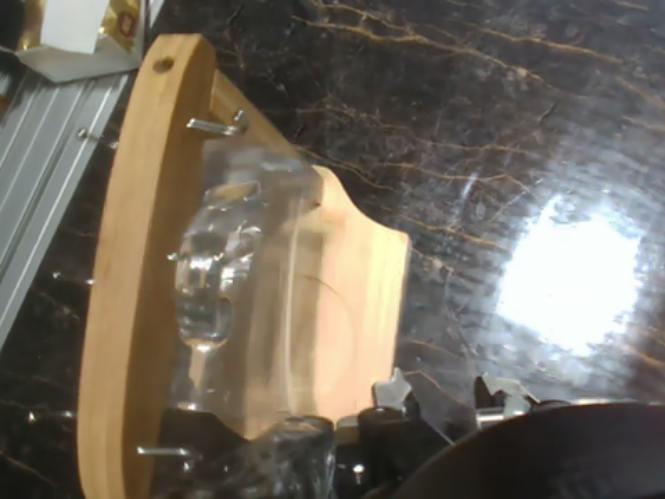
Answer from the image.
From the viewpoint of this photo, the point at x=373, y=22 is 479 mm away.
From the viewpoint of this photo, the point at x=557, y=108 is 432 mm away.
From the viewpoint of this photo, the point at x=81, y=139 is 530 mm away.
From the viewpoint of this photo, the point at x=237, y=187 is 285 mm away.
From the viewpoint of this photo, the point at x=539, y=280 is 416 mm away.
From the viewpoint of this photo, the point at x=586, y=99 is 428 mm away.
